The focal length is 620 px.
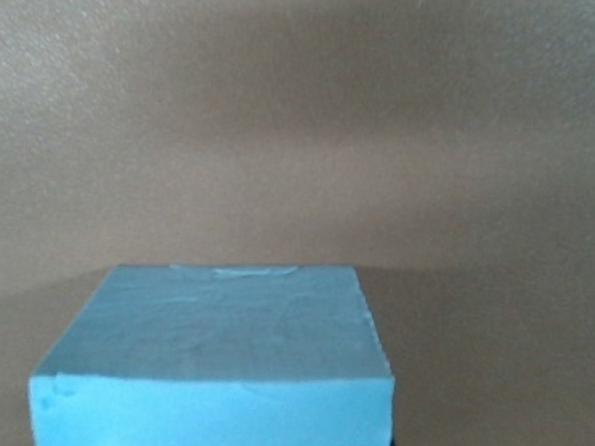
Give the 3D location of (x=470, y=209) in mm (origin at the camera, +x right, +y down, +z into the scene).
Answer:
(42, -3, 154)

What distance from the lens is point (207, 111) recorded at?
0.479 ft

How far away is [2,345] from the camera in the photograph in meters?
0.157

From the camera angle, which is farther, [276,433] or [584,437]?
[584,437]

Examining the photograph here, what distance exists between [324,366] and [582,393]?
94mm

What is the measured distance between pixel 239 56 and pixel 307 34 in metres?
0.016

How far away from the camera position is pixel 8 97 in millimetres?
143

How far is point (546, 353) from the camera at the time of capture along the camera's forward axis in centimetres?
16.4

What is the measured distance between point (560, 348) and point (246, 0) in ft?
0.387

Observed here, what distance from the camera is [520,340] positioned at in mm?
163

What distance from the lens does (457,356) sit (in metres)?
0.163

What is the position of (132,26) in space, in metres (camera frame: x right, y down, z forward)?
(-0.038, -0.045, 0.141)

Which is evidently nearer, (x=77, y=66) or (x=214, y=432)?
(x=214, y=432)

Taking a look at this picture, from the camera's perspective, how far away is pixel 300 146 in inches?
5.86

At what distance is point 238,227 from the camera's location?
153 millimetres

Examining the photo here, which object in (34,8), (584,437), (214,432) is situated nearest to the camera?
(214,432)

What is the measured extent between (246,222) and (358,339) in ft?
0.151

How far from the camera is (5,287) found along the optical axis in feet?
0.504

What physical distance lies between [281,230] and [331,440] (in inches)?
2.32

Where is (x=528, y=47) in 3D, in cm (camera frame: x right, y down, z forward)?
(5.3, -4.0, 14.6)

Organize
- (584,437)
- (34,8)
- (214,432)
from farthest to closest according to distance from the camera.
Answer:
(584,437)
(34,8)
(214,432)

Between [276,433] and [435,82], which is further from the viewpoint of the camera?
[435,82]

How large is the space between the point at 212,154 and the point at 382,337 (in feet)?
0.209
